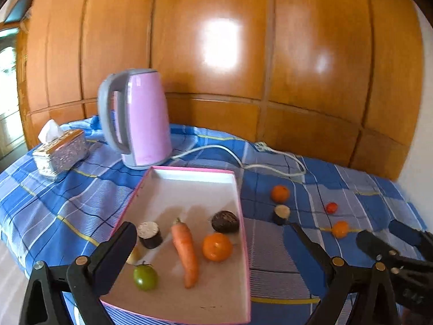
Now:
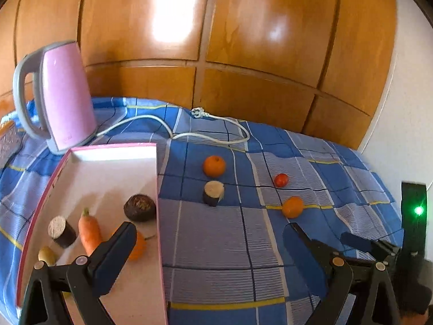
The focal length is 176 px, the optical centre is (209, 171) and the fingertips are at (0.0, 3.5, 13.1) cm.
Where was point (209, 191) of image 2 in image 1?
[279, 212]
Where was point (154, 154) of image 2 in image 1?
[233, 180]
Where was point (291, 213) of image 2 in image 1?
[339, 235]
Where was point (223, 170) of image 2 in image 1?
[287, 197]
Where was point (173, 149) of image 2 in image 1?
[245, 178]
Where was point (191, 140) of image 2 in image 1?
[259, 170]
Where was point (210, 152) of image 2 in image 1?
[276, 182]
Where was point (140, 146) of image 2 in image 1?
[220, 173]
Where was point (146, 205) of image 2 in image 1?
[232, 219]
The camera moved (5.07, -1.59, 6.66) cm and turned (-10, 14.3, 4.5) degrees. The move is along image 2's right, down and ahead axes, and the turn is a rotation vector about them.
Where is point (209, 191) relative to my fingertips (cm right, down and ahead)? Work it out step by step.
Same point in image 1: (279, 212)
Lens distortion: too large to triangulate
Depth: about 25.5 cm
Right of the camera = (x - centre x) * depth / focal length = (209 - 209) * 25.5 / 176 = 0.0 cm
Down from the camera = (y - centre y) * depth / focal length = (191 - 171) * 25.5 / 176 = 2.9 cm
From the fingertips = (right, down, depth) - fingertips = (0.0, 2.9, 25.5) - (0.0, 3.5, 13.1) = (0.0, -0.6, 12.4) cm
Is that point where the fingertips would close? no
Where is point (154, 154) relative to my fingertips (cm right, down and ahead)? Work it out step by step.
Same point in image 1: (233, 180)
Lens distortion: small
With the camera's turn undone = (233, 180) rotated by (10, -14.3, -4.5) degrees = (188, 149)
Parallax in x = 188 - 154 = 34 px
Pixels from centre = 188 - 209 = -21 px
Depth = (focal length * move right - pixels from centre * move ahead) / parallax = (176 * 5.07 - (-21) * 6.66) / 34 = (892.32 - (-139.86)) / 34 = 1032.18 / 34 = 30.4 cm
Right of the camera: about -9.9 cm
Down from the camera: about -3.1 cm
From the fingertips = (right, down, depth) - fingertips = (-9.9, -3.1, 30.4) - (0.0, 3.5, 13.1) = (-9.9, -6.6, 17.3) cm
Is that point where the fingertips would close? no
